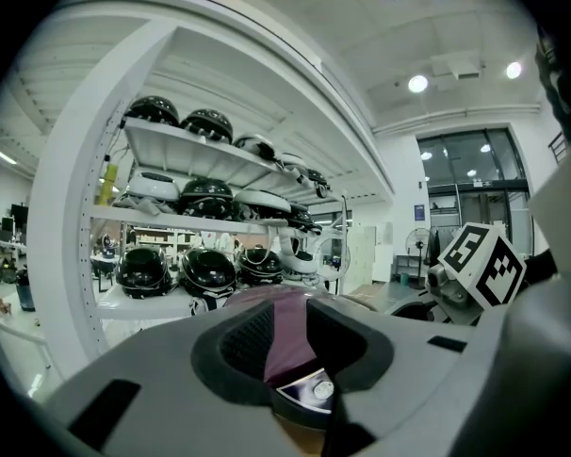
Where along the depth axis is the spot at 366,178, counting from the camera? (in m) The spot at 366,178 sits about 2.506 m away.
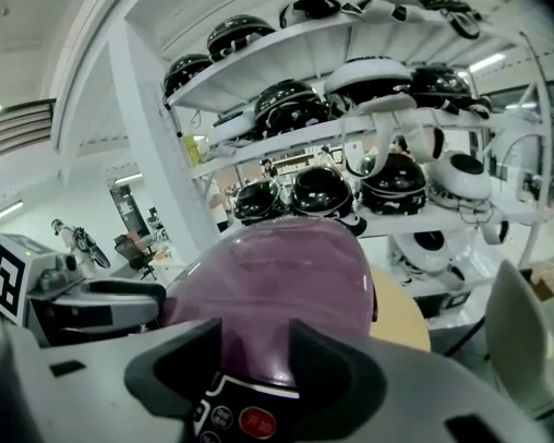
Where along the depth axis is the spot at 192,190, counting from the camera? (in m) The spot at 192,190 sits about 0.845 m away.
